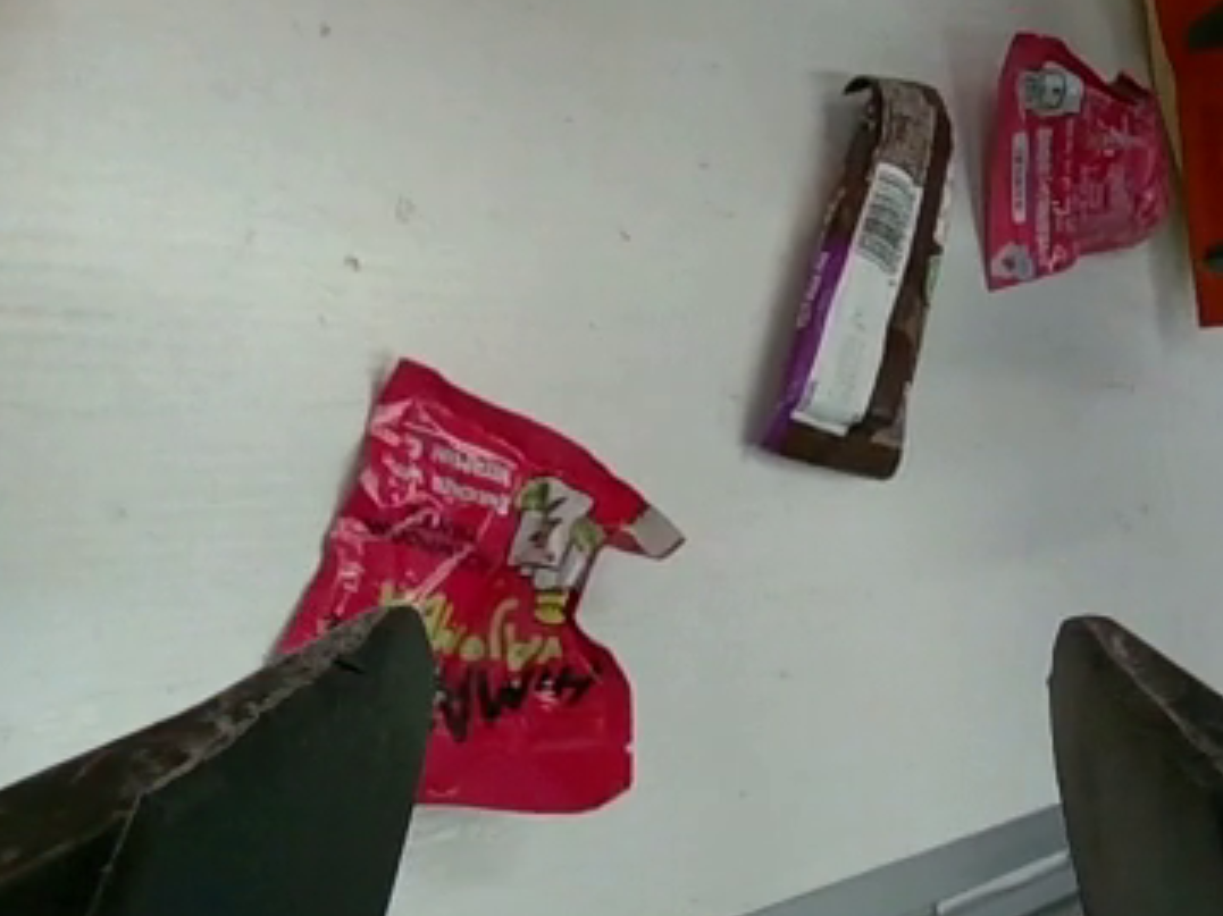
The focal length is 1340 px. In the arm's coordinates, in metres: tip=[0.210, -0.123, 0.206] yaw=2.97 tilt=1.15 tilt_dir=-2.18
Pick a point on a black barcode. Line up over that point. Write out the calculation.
Black barcode: at (887, 223)
Going straight down, the gripper lands at: (149, 620)
Offset right in the image ≈ 0.200 m
Offset up in the image ≈ 0.121 m
Image right, in the arm's axes = (cos(yaw), sin(yaw)) = (cos(2.97), sin(2.97)) = (-0.985, 0.171)
Image up, in the arm's axes = (-sin(yaw), cos(yaw)) = (-0.171, -0.985)
Move = offset right · image right + offset up · image up = 0.200 · (-0.985, 0.171) + 0.121 · (-0.171, -0.985) = (-0.218, -0.085) m
New position = tip + move = (0.210, -0.123) + (-0.218, -0.085) = (-0.008, -0.208) m
Distance to move = √((-0.218)² + (-0.085)²) = 0.234 m
Already lined up (within 0.02 m)? 0.234 ≥ 0.02, so no
